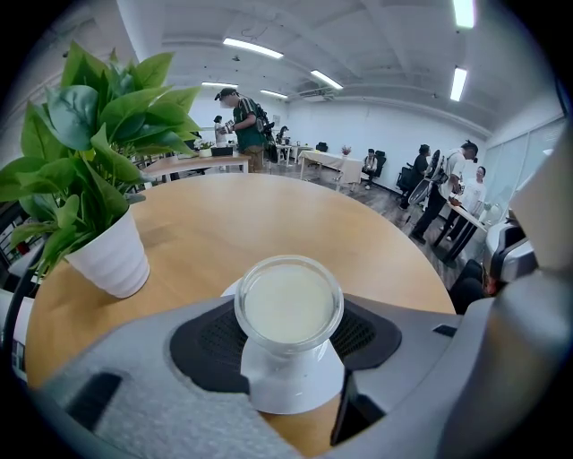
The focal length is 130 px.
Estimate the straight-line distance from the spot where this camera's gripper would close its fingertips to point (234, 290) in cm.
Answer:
7.8

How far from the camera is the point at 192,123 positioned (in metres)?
0.131

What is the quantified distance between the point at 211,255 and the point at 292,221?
17.6 centimetres

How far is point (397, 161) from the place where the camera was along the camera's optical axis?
10.706ft

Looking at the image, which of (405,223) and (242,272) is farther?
(405,223)

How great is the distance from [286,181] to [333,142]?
5495 millimetres

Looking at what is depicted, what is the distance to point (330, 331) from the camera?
2.37 inches

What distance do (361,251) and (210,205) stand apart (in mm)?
366

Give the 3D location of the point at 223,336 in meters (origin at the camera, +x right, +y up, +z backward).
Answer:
(-0.036, -0.062, -0.061)

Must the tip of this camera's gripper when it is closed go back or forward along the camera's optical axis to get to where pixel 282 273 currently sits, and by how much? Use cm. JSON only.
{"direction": "back", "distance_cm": 3.2}

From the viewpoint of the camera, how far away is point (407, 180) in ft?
9.572

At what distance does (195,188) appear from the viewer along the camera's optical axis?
423 mm

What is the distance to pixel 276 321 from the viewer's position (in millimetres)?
65

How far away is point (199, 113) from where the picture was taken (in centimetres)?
371.0

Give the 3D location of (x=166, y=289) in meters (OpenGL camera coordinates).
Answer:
(-0.156, -0.080, -0.133)

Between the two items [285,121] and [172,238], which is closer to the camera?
[172,238]

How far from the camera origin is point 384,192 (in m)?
3.576

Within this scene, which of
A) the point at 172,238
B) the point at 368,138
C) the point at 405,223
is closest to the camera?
the point at 172,238

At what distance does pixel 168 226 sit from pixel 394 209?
11.639 ft

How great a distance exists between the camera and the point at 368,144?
3754mm

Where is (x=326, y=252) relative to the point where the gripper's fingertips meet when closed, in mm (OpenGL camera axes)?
(61, 11, -116)

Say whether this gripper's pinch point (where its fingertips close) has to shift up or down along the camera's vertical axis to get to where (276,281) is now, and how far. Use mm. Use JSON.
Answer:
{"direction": "up", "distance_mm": 22}

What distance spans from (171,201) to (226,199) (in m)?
0.178

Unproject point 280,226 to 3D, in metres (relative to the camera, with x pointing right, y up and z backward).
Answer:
(-0.012, 0.003, -0.279)

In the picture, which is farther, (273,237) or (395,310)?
(273,237)

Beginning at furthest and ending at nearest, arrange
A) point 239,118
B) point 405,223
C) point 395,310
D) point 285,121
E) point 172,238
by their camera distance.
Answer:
1. point 285,121
2. point 405,223
3. point 239,118
4. point 172,238
5. point 395,310

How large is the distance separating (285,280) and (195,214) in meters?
0.304
